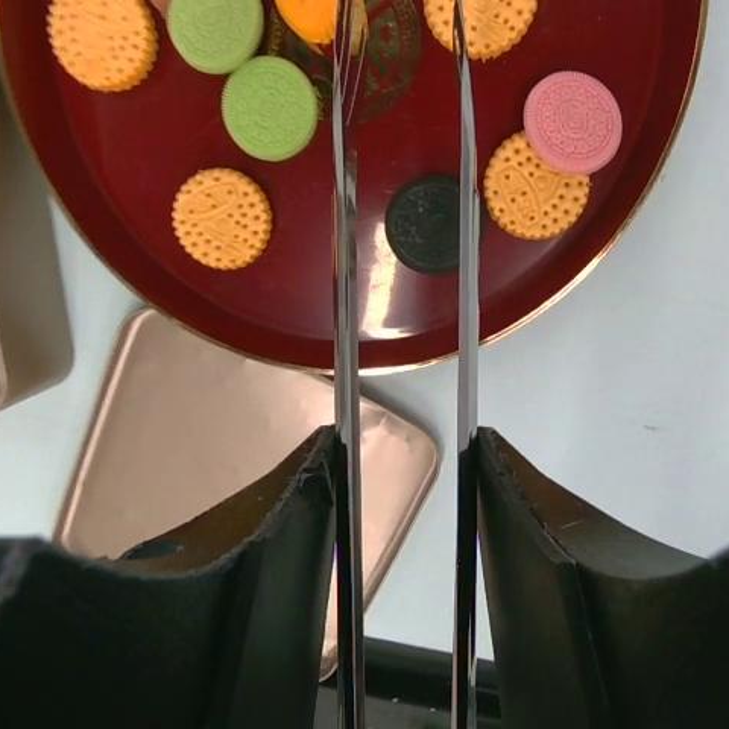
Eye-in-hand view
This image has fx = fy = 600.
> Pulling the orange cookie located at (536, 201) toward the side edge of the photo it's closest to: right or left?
right
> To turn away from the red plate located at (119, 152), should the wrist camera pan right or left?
right
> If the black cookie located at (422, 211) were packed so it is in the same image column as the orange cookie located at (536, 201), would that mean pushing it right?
yes
